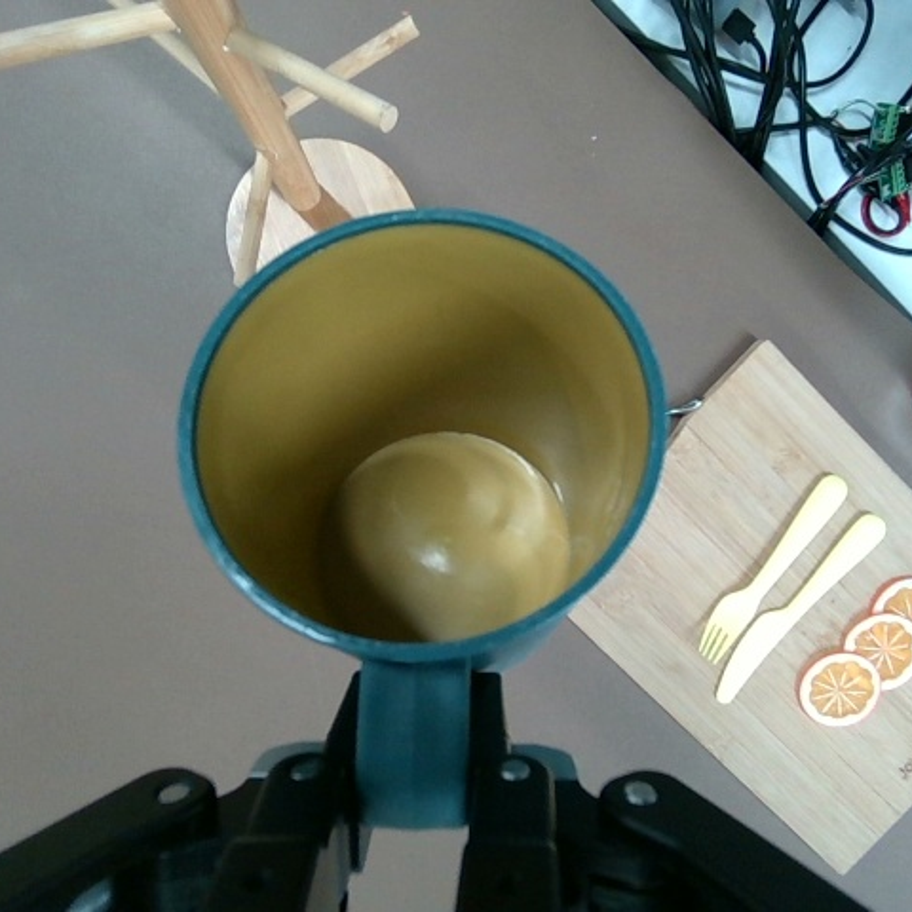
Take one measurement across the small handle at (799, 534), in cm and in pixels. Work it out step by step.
Actual size ≈ 10.1 cm
Edge pixels: (758, 593), (840, 477)
Apparent size = √((840 − 758)² + (593 − 477)²) = 142 px
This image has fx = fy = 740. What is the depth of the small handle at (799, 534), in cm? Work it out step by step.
Depth = focal length × actual size / apparent size = 740 × 10.1 / 142 = 52.6 cm
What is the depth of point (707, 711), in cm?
53.1
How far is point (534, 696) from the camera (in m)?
0.537
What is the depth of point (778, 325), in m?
0.532
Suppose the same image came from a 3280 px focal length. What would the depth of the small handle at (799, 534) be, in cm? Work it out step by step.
Depth = focal length × actual size / apparent size = 3280 × 10.1 / 142 = 233.3 cm
